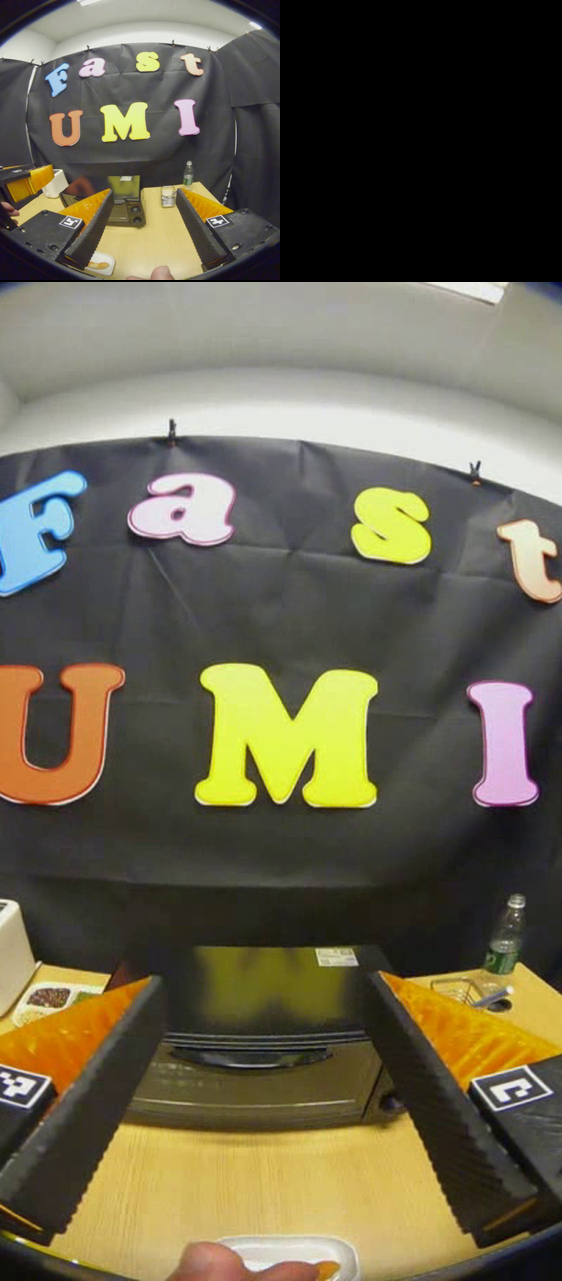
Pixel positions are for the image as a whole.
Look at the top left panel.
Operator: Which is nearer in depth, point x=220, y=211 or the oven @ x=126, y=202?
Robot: Point x=220, y=211
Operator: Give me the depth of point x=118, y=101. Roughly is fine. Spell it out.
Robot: Thirty-four inches
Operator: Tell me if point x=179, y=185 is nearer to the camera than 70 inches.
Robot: Yes
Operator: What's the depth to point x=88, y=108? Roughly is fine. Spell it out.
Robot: Thirty-three inches
